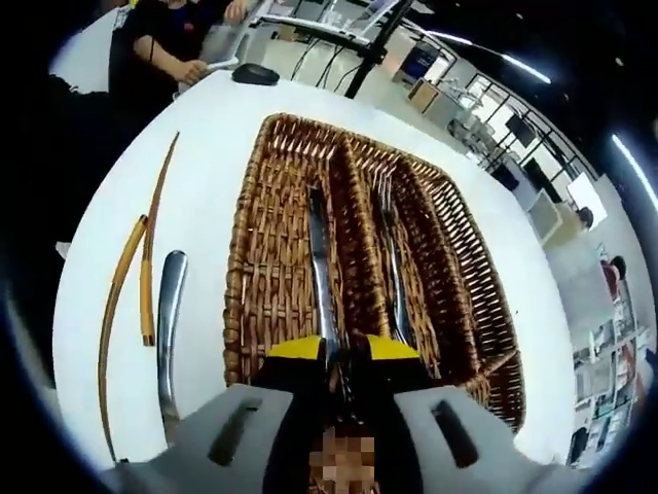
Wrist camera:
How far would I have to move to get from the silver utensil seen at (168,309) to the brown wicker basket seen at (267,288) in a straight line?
About 3.1 in, straight-line.

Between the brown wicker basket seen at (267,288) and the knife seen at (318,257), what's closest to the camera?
Closer: the brown wicker basket

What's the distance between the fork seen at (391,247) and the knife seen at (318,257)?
roughly 3.2 in

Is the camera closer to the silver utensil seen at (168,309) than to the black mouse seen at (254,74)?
yep

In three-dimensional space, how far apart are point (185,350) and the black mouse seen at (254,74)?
My estimate is 17.6 in.

